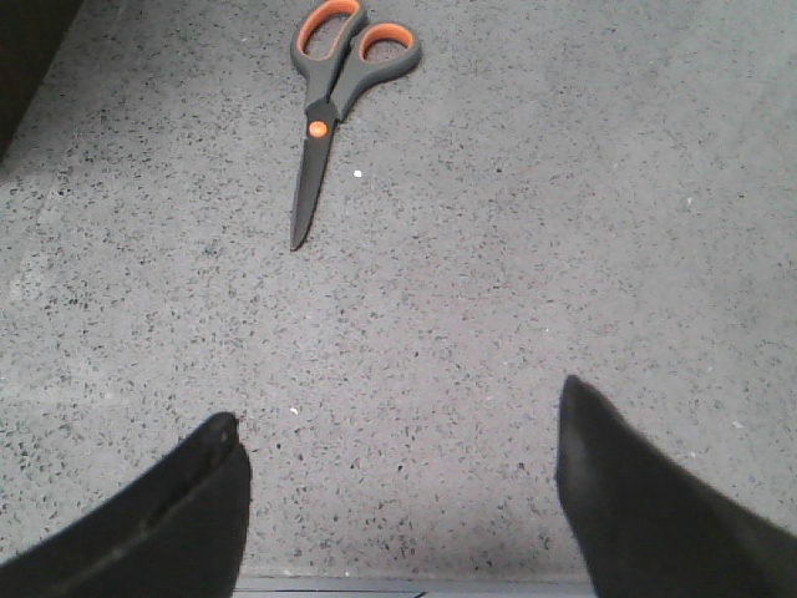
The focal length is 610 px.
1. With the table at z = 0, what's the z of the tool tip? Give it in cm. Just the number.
14.3
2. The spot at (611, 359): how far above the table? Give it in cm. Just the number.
0.0
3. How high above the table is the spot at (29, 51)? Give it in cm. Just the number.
2.0
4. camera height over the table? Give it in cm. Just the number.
25.7
